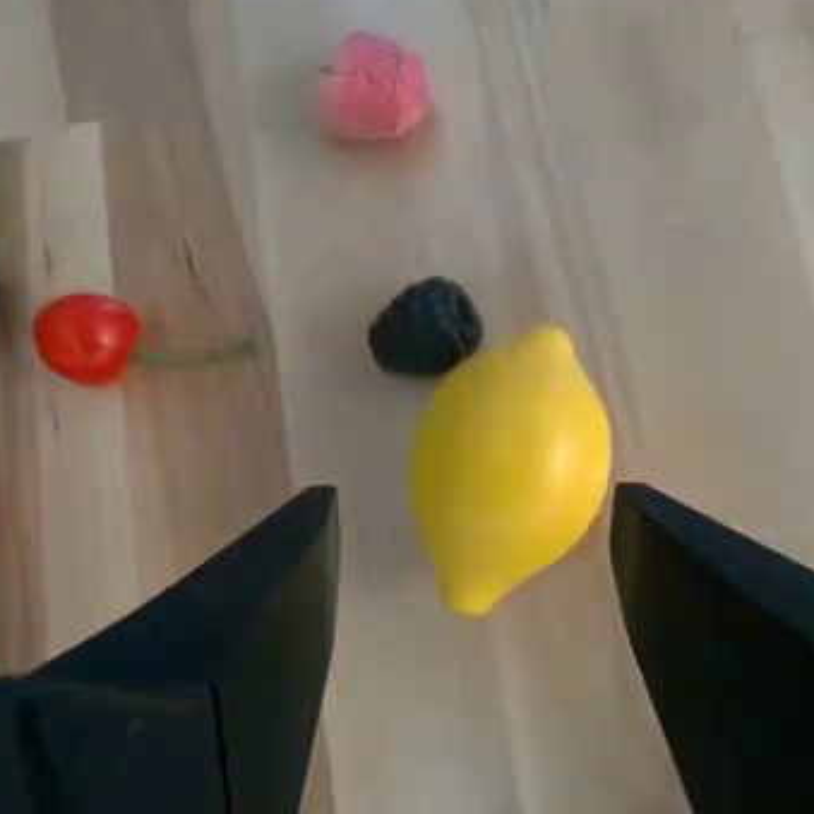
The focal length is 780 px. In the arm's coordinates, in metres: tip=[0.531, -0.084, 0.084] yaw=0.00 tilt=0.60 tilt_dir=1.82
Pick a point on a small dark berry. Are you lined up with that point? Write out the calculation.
Small dark berry: at (426, 330)
Where the gripper would land if lowered vertically: (503, 527)
Offset right in the picture ≈ -0.017 m
Offset up in the picture ≈ 0.045 m
Picture right, in the arm's axes = (cos(yaw), sin(yaw)) = (cos(0.00), sin(0.00)) = (1.000, 0.000)
Picture up, in the arm's axes = (-sin(yaw), cos(yaw)) = (0.000, 1.000)
Move = offset right × picture right + offset up × picture up = -0.017 × (1.000, 0.000) + 0.045 × (0.000, 1.000) = (-0.017, 0.045) m
Goal = tip + move = (0.531, -0.084) + (-0.017, 0.045) = (0.514, -0.039) m
Length of the move = √((-0.017)² + 0.045²) = 0.048 m
Lined up (within 0.02 m)? 0.048 ≥ 0.02, so no
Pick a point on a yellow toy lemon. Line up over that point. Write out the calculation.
Yellow toy lemon: at (510, 455)
Where the gripper would land if lowered vertically: (503, 527)
Offset right in the picture ≈ 0.002 m
Offset up in the picture ≈ 0.013 m
Picture right, in the arm's axes = (cos(yaw), sin(yaw)) = (cos(0.00), sin(0.00)) = (1.000, 0.000)
Picture up, in the arm's axes = (-sin(yaw), cos(yaw)) = (0.000, 1.000)
Move = offset right × picture right + offset up × picture up = 0.002 × (1.000, 0.000) + 0.013 × (0.000, 1.000) = (0.002, 0.013) m
Goal = tip + move = (0.531, -0.084) + (0.002, 0.013) = (0.533, -0.071) m
Length of the move = √(0.002² + 0.013²) = 0.013 m
Lined up before the move (within 0.02 m)? 0.013 < 0.02, so yes
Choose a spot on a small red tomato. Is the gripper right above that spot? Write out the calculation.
Small red tomato: at (85, 322)
Where the gripper would land if lowered vertically: (503, 527)
Offset right in the picture ≈ -0.101 m
Offset up in the picture ≈ 0.049 m
Picture right, in the arm's axes = (cos(yaw), sin(yaw)) = (cos(0.00), sin(0.00)) = (1.000, 0.000)
Picture up, in the arm's axes = (-sin(yaw), cos(yaw)) = (0.000, 1.000)
Move = offset right × picture right + offset up × picture up = -0.101 × (1.000, 0.000) + 0.049 × (0.000, 1.000) = (-0.101, 0.049) m
Goal = tip + move = (0.531, -0.084) + (-0.101, 0.049) = (0.430, -0.035) m
Length of the move = √((-0.101)² + 0.049²) = 0.112 m
Lined up (within 0.02 m)? 0.112 ≥ 0.02, so no
